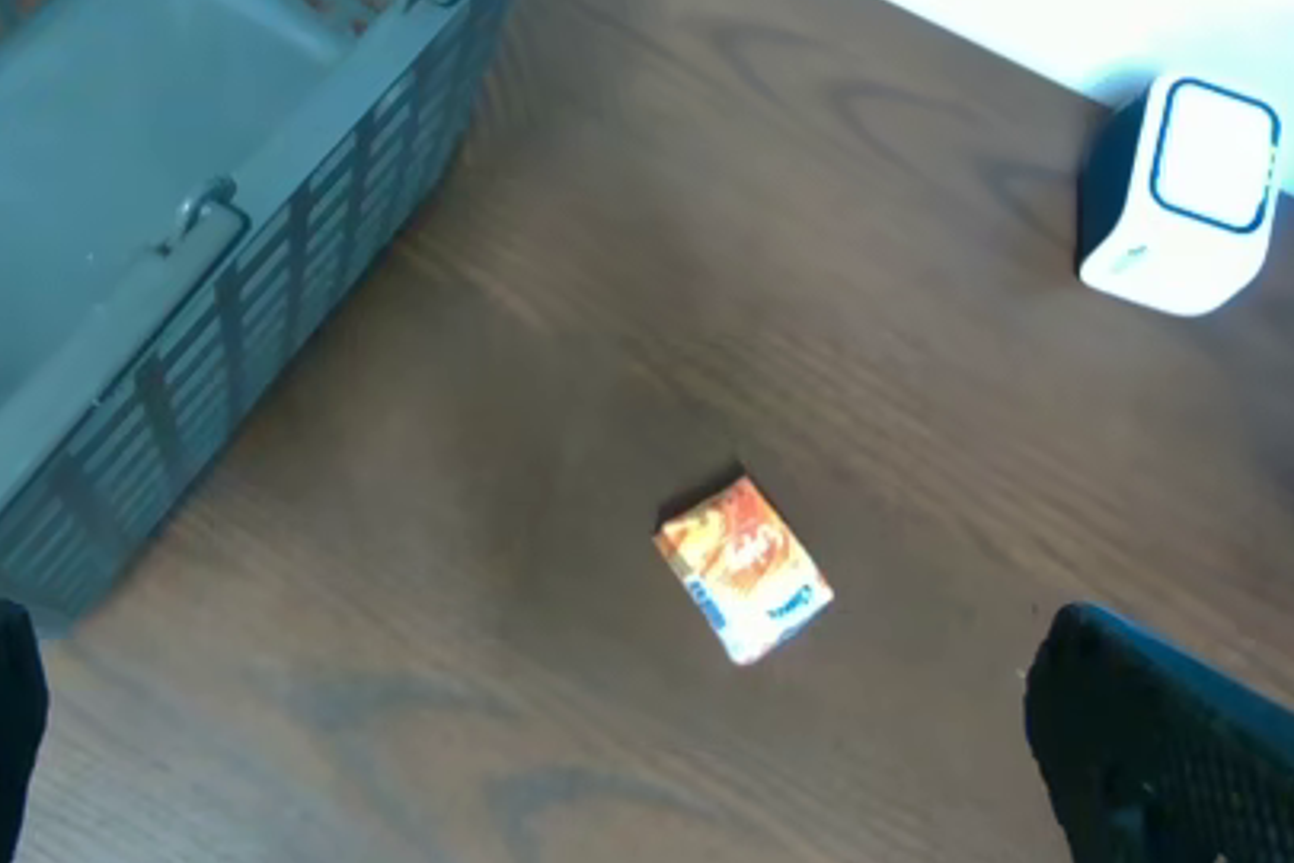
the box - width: 57 millimetres
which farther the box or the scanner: the scanner
